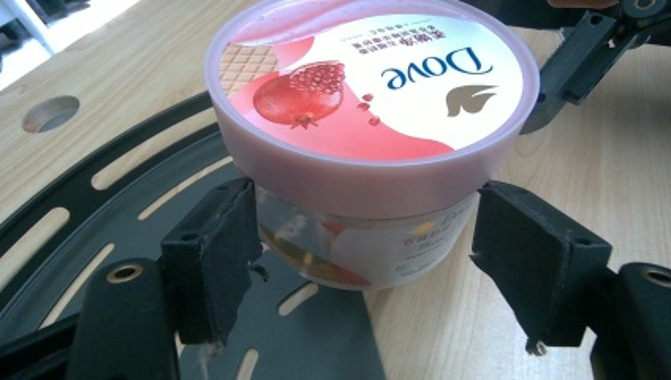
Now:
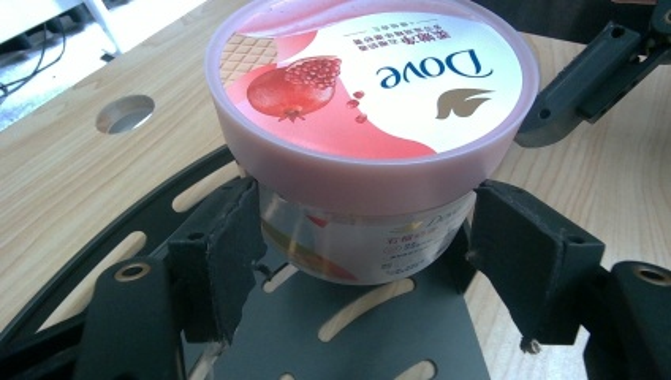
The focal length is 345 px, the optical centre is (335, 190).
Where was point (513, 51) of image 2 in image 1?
moved
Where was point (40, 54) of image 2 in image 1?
out of view
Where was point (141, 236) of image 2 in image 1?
[66, 213]
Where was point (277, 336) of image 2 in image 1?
hidden
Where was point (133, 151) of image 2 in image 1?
[60, 145]
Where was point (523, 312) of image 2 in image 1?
on the gripper
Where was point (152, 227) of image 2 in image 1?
[74, 203]
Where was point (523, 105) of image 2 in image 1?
moved
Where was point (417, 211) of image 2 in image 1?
moved
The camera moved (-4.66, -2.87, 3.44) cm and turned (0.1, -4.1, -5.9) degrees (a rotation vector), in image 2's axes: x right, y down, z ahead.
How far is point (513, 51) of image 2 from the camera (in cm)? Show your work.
In image 1: it moved, so can't triangulate
Depth ~ 9.1 cm
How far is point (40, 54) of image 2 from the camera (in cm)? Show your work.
In image 1: out of view, so can't triangulate
Depth ~ 160.2 cm
